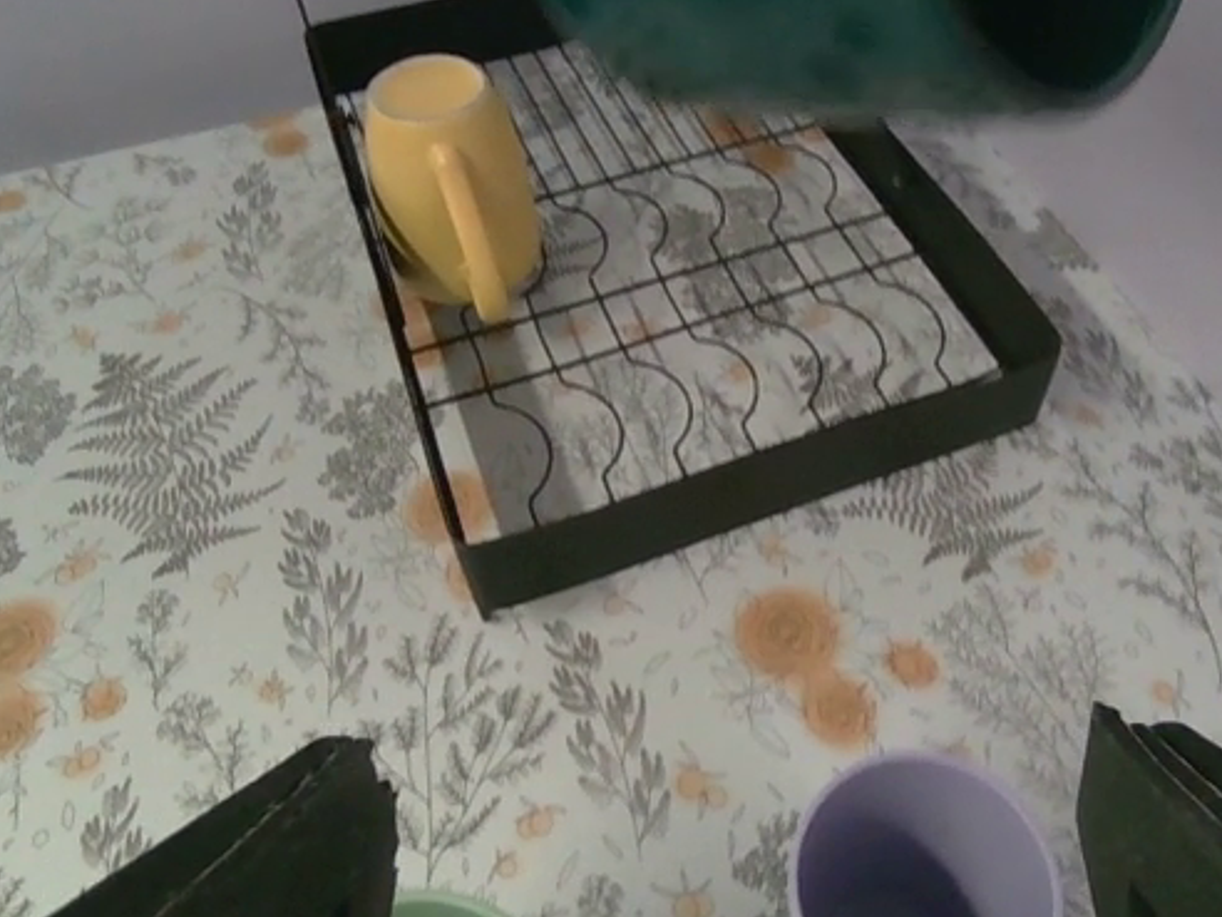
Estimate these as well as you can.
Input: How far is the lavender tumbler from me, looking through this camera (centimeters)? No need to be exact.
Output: 38 cm
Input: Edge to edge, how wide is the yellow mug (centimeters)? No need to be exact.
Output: 8 cm
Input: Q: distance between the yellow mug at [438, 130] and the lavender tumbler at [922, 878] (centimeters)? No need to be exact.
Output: 38 cm
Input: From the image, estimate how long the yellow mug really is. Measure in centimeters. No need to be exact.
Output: 13 cm
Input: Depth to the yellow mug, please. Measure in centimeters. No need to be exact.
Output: 49 cm
